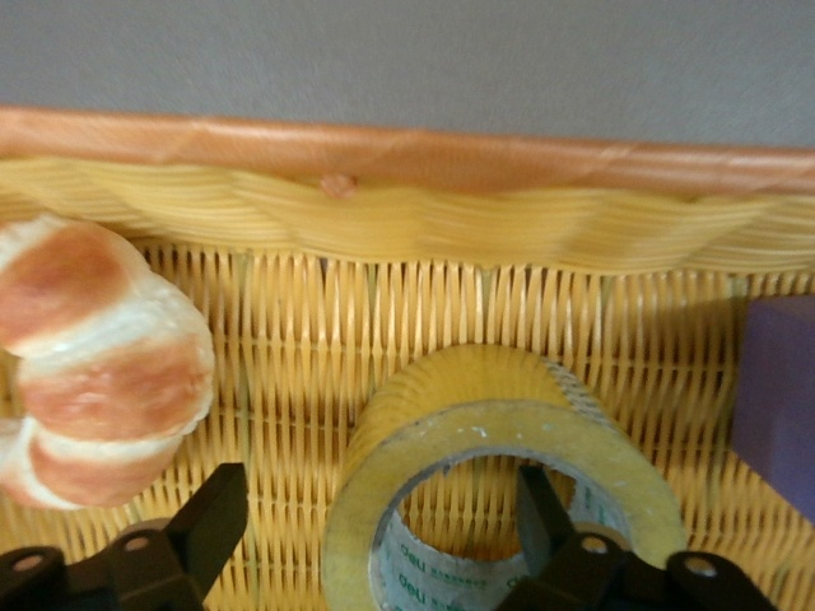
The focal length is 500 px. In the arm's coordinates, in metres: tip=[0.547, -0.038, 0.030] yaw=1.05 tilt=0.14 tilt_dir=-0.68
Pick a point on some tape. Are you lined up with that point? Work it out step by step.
Tape: pixel (510, 421)
Where the gripper would land: (380, 497)
Offset right in the picture: about 0.039 m
Offset up in the picture: about 0.035 m
Picture right, in the arm's axes = (cos(yaw), sin(yaw)) = (cos(1.05), sin(1.05)) = (0.498, 0.867)
Picture up, in the arm's axes = (-sin(yaw), cos(yaw)) = (-0.867, 0.498)
Move = offset right * picture right + offset up * picture up = 0.039 * (0.498, 0.867) + 0.035 * (-0.867, 0.498) = (-0.011, 0.051) m
Goal = tip + move = (0.547, -0.038) + (-0.011, 0.051) = (0.536, 0.013) m
Distance to move = sqrt((-0.011)^2 + 0.051^2) = 0.052 m
Lined up (within 0.02 m)? 0.052 >= 0.02, so no
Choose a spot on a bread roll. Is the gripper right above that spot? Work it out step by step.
Bread roll: pixel (103, 358)
Where the gripper would land: (380, 497)
Offset right in the picture: about -0.074 m
Offset up in the picture: about 0.055 m
Picture right, in the arm's axes = (cos(yaw), sin(yaw)) = (cos(1.05), sin(1.05)) = (0.498, 0.867)
Picture up, in the arm's axes = (-sin(yaw), cos(yaw)) = (-0.867, 0.498)
Move = offset right * picture right + offset up * picture up = -0.074 * (0.498, 0.867) + 0.055 * (-0.867, 0.498) = (-0.085, -0.037) m
Goal = tip + move = (0.547, -0.038) + (-0.085, -0.037) = (0.462, -0.075) m
Distance to move = sqrt((-0.085)^2 + (-0.037)^2) = 0.093 m
Lined up (within 0.02 m)? 0.093 >= 0.02, so no
